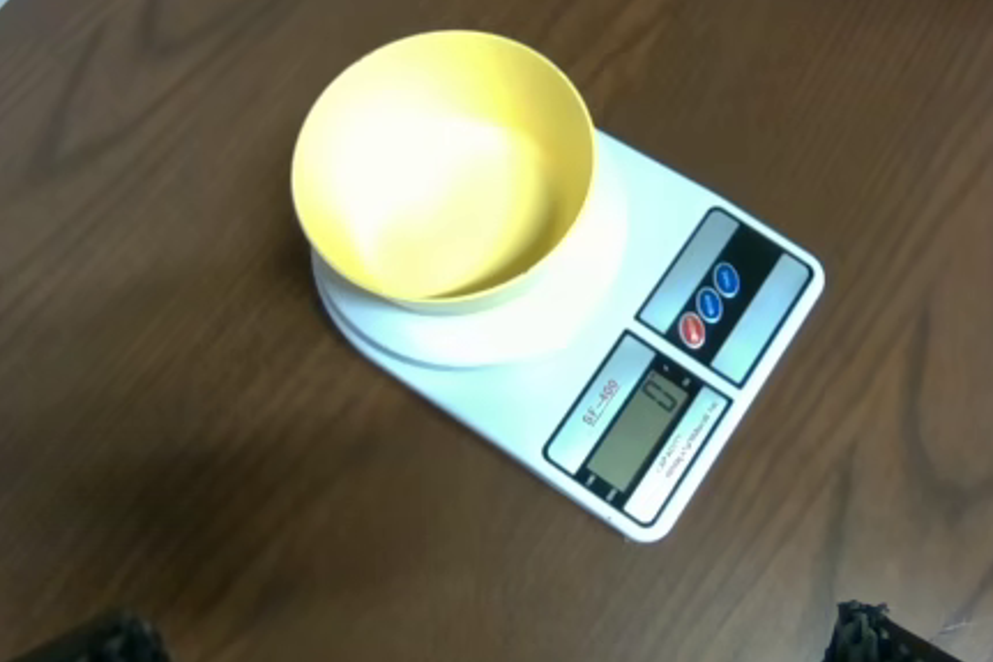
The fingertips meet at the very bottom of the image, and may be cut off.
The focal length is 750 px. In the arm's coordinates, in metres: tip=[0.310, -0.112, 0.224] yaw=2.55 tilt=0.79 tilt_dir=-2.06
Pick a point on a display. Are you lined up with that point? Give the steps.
Display: at (660, 397)
Going straight down, the gripper lands at: (550, 653)
Gap right in the image: about 0.048 m
Gap up in the image: about 0.104 m
Image right, in the arm's axes = (cos(yaw), sin(yaw)) = (cos(2.55), sin(2.55)) = (-0.830, 0.558)
Image up, in the arm's axes = (-sin(yaw), cos(yaw)) = (-0.558, -0.830)
Move = gap right * image right + gap up * image up = 0.048 * (-0.830, 0.558) + 0.104 * (-0.558, -0.830) = (-0.098, -0.060) m
Goal = tip + move = (0.310, -0.112) + (-0.098, -0.060) = (0.212, -0.172) m
Length of the move = sqrt((-0.098)^2 + (-0.060)^2) = 0.115 m
Lined up (within 0.02 m)? 0.115 >= 0.02, so no
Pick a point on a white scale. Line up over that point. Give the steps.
White scale: at (602, 379)
Going straight down, the gripper lands at: (550, 653)
Gap right in the image: about 0.024 m
Gap up in the image: about 0.111 m
Image right, in the arm's axes = (cos(yaw), sin(yaw)) = (cos(2.55), sin(2.55)) = (-0.830, 0.558)
Image up, in the arm's axes = (-sin(yaw), cos(yaw)) = (-0.558, -0.830)
Move = gap right * image right + gap up * image up = 0.024 * (-0.830, 0.558) + 0.111 * (-0.558, -0.830) = (-0.082, -0.079) m
Goal = tip + move = (0.310, -0.112) + (-0.082, -0.079) = (0.228, -0.191) m
Length of the move = sqrt((-0.082)^2 + (-0.079)^2) = 0.114 m
Already lined up (within 0.02 m)? 0.114 >= 0.02, so no
